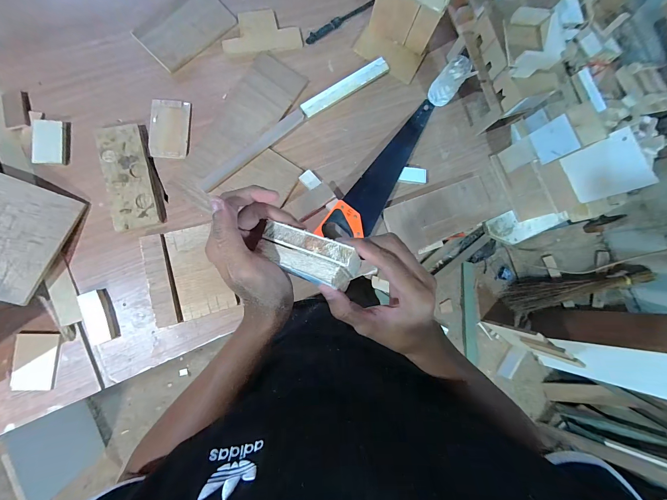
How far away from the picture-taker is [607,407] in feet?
4.447

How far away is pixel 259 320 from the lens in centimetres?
26.1

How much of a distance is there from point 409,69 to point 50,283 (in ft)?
3.238

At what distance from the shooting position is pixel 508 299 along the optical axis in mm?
1543

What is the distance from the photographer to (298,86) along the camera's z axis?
724 millimetres

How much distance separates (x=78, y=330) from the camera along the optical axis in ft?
1.963

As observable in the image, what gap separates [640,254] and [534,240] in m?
0.382

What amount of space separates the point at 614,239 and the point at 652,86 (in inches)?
28.10

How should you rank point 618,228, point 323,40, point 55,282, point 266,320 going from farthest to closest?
point 618,228
point 323,40
point 55,282
point 266,320

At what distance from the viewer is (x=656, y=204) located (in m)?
1.080

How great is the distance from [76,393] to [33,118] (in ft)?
1.999

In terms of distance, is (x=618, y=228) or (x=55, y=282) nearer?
(x=55, y=282)

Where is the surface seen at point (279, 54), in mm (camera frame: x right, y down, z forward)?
(-139, -505, 727)

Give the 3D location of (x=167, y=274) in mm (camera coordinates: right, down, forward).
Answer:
(-367, 55, 622)

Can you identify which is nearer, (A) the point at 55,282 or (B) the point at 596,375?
(A) the point at 55,282

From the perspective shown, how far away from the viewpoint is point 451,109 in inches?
30.07

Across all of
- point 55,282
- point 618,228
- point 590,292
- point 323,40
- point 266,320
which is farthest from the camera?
point 590,292

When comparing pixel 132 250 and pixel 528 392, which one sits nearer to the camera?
pixel 132 250

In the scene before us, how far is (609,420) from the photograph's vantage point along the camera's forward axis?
135.2cm

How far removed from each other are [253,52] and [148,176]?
16.11 inches

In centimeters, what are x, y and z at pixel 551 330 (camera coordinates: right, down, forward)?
(113.2, 41.6, 145.8)

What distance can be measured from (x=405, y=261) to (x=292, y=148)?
559 millimetres

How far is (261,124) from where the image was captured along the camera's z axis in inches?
27.39
